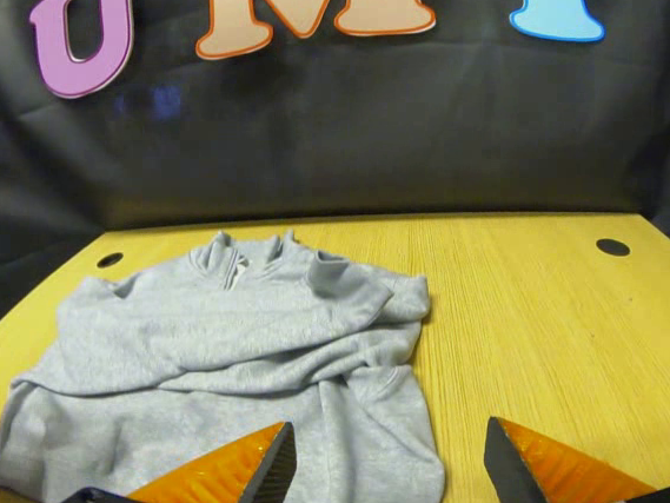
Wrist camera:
### So is point (665,435) further from the camera than 3 in, would you say? Yes or no?
Yes

### Tell me how far into the scene point (528,344) sits, measured from the camera. A rough figure will do.
Estimated at 13 in.

### So which is further, point (412,224) or point (498,324)?
That would be point (412,224).

### When you look at this picture and think about how far things are from the camera, which would you say is nearer, point (294,194) or point (416,495)?
Point (416,495) is in front.

